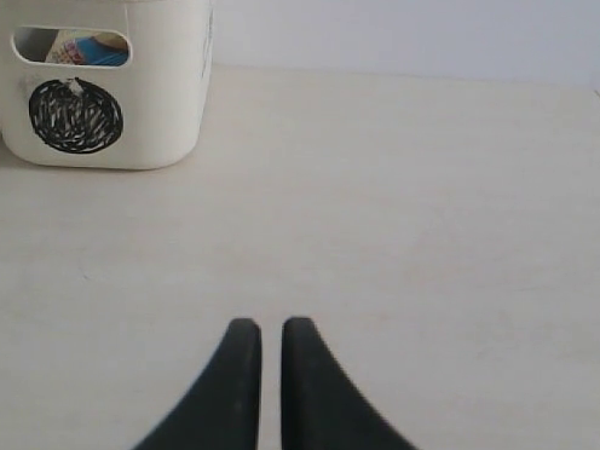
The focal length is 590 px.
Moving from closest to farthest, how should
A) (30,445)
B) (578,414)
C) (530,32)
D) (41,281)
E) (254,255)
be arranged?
(30,445) < (578,414) < (41,281) < (254,255) < (530,32)

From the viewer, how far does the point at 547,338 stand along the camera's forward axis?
0.371 metres

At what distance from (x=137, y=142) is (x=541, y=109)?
41.7 cm

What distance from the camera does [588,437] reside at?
31.9cm

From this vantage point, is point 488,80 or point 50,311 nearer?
point 50,311

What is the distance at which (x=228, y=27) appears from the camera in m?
0.635

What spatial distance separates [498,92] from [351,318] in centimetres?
39.3

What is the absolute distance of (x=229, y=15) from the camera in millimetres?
626

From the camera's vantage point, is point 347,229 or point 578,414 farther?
point 347,229

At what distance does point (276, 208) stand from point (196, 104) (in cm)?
11.4

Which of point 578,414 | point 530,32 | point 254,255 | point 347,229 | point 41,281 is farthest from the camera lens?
point 530,32

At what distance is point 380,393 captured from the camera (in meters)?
0.329

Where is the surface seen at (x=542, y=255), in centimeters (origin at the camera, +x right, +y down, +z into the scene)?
(17.2, 2.2, 43.4)

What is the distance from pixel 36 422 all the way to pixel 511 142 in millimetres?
458

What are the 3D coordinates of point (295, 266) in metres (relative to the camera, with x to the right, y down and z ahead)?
(-0.003, 0.028, 0.402)

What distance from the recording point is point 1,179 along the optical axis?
45.4 cm

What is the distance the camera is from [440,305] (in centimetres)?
38.6

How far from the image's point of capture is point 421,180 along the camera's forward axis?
0.500m

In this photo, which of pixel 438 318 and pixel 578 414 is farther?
pixel 438 318

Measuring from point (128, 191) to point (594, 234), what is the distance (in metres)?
0.354

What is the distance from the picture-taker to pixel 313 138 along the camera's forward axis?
1.781 feet

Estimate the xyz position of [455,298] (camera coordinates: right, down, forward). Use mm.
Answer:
(100, 47, 392)

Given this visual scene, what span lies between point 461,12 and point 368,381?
44.5cm
